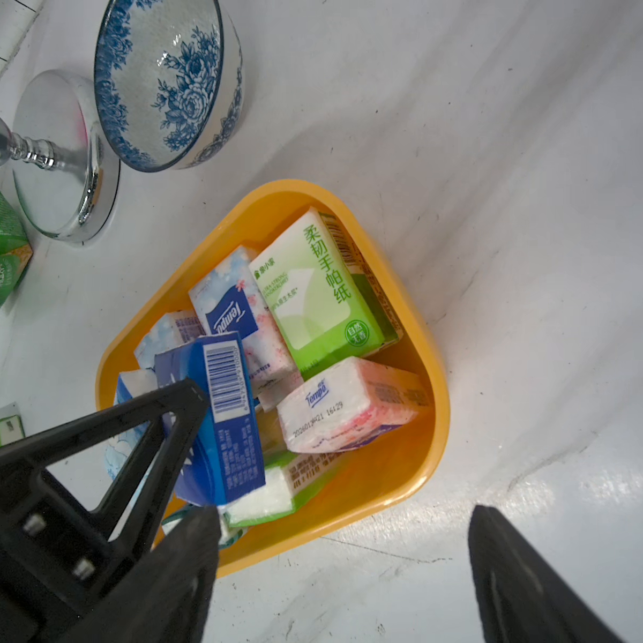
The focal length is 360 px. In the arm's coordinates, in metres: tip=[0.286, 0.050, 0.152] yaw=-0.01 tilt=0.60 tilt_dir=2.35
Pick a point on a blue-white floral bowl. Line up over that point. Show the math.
Blue-white floral bowl: pixel (166, 57)
Spot straight below the gripper: (445, 400)
Error right in the picture ≈ -0.200 m
Error up in the picture ≈ 0.222 m
Picture right, in the arm's axes = (cos(yaw), sin(yaw)) = (cos(-0.01), sin(-0.01)) = (1.000, -0.010)
Picture up, in the arm's axes = (-sin(yaw), cos(yaw)) = (0.010, 1.000)
Move = error right * picture right + error up * picture up = -0.200 * (1.000, -0.010) + 0.222 * (0.010, 1.000) = (-0.198, 0.224) m
New position = tip + move = (0.286, 0.050) + (-0.198, 0.224) = (0.088, 0.274) m
Distance to move = sqrt((-0.198)^2 + 0.224^2) = 0.299 m
Lined up to begin with (within 0.02 m)? 0.299 >= 0.02, so no
